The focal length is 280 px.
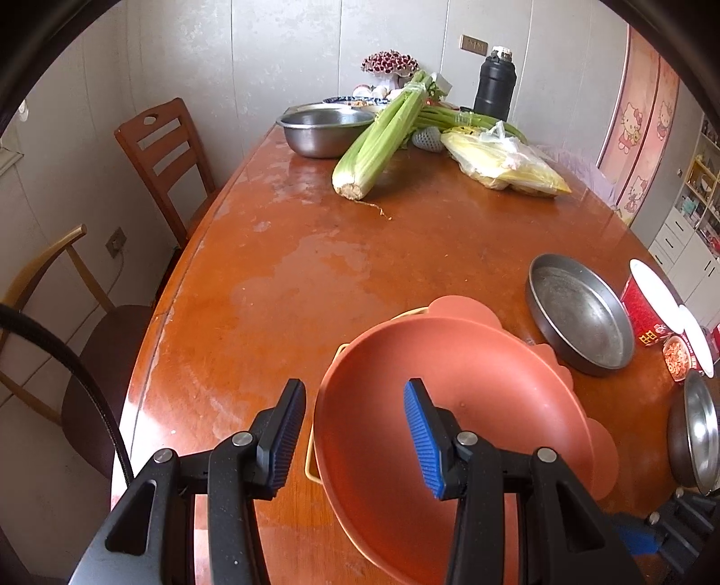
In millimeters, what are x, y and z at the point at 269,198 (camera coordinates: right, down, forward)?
(-106, -141, 302)

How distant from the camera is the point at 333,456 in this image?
0.108 meters

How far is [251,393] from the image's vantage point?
0.158 metres

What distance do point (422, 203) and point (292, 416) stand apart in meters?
0.288

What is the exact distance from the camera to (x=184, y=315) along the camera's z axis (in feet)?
0.630

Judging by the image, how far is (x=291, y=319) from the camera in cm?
19.4

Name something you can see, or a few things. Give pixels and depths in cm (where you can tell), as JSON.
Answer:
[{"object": "salmon-pink bowl", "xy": [497, 398], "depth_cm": 14.1}, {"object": "white lid", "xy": [659, 296]}, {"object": "steel bowl", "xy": [324, 131], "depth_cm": 32.8}, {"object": "round steel pan", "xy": [580, 319], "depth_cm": 20.2}]

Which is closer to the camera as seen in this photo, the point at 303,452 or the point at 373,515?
the point at 373,515

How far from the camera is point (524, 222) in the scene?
0.993 ft

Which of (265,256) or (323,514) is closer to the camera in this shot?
(323,514)

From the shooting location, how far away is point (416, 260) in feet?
0.778

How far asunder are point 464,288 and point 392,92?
0.775m

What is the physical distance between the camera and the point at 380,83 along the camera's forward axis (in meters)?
0.713

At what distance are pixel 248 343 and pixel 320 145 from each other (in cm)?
32.2

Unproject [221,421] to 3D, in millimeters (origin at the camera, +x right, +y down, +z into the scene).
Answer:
(-82, 64, 145)

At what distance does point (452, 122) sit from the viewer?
40.8cm

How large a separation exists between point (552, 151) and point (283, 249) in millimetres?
1376

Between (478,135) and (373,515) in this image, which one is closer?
(373,515)
